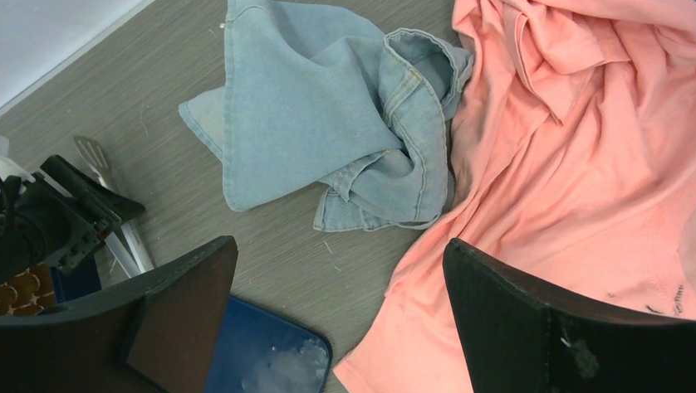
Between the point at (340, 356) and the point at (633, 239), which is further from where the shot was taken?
point at (340, 356)
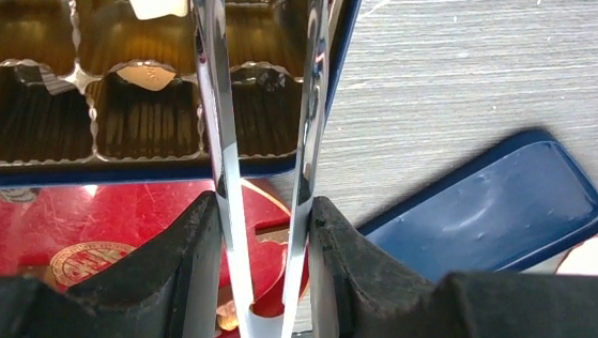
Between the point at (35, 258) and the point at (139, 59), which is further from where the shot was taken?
point at (35, 258)
